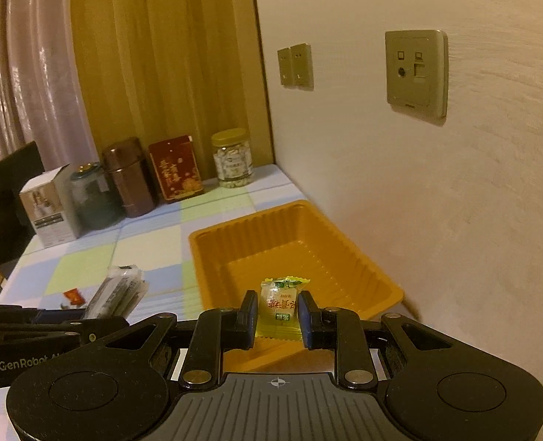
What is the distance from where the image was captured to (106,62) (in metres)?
0.55

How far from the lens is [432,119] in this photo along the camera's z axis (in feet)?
0.73

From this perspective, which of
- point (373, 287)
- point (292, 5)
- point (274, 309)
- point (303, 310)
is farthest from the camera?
point (292, 5)

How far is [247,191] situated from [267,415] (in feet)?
2.19

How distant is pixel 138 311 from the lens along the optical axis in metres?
0.40

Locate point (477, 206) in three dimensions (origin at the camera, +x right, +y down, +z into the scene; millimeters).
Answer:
(183, -15, 196)

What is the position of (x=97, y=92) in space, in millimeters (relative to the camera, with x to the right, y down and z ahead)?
(-469, -348, 577)

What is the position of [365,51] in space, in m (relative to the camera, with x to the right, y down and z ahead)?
(0.114, -0.210, 0.281)

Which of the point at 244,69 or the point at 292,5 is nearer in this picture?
the point at 292,5

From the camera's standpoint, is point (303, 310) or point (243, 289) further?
point (243, 289)

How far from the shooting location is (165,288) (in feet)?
1.43

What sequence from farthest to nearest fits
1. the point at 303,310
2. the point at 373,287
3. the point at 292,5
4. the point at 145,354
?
1. the point at 292,5
2. the point at 373,287
3. the point at 303,310
4. the point at 145,354

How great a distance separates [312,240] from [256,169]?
415 mm

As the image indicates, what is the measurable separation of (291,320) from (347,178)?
342mm

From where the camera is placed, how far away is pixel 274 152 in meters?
0.82

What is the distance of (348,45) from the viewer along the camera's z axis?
308mm

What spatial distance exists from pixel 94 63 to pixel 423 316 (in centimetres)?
89.3

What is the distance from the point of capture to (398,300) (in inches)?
10.57

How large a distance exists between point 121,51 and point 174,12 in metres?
0.17

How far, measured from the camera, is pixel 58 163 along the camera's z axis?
4.271ft

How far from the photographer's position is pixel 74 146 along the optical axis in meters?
1.30

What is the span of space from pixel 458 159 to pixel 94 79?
2.635ft

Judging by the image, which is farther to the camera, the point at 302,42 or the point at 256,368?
the point at 302,42
